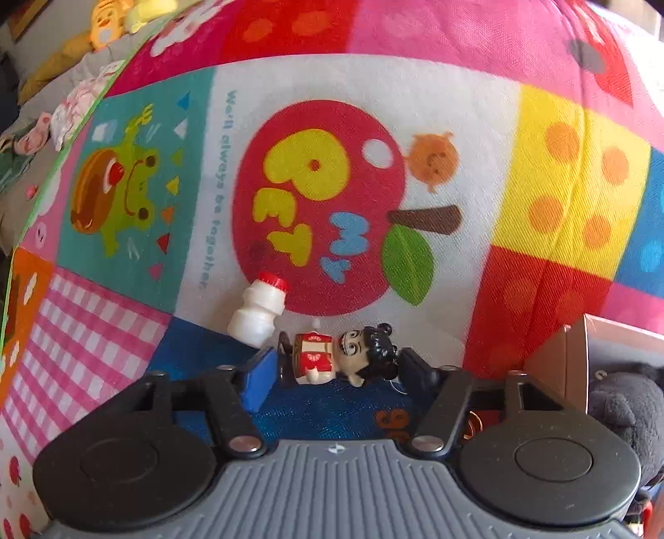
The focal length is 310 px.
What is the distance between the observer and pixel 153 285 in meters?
0.214

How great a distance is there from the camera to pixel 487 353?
171mm

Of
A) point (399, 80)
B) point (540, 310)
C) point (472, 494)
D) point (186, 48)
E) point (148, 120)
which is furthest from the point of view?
point (148, 120)

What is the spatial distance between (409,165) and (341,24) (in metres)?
0.104

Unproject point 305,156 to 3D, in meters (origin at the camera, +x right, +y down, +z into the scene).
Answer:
(-0.019, -0.074, 0.175)

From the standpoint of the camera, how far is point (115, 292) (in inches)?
8.69

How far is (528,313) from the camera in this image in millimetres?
166

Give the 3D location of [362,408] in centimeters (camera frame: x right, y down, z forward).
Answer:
(1.4, 7.3, 16.4)

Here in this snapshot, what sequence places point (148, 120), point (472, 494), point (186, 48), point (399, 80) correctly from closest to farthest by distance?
point (472, 494) → point (399, 80) → point (186, 48) → point (148, 120)

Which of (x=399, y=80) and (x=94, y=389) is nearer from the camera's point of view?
(x=399, y=80)

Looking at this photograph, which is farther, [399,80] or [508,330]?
[508,330]

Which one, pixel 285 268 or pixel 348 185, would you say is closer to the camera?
pixel 348 185

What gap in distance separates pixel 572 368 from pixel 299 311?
6.23 inches

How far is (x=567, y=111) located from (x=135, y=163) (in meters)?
0.324

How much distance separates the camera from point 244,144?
0.605 feet

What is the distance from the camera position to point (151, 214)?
0.711 feet

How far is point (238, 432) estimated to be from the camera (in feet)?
0.193

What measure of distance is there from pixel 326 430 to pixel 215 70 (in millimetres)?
254

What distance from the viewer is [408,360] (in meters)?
0.118

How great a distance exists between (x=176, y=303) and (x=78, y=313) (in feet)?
0.401

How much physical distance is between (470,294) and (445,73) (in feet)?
0.424

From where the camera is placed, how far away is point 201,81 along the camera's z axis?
0.183 metres

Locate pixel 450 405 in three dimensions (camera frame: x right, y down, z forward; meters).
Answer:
(0.030, 0.033, 0.072)
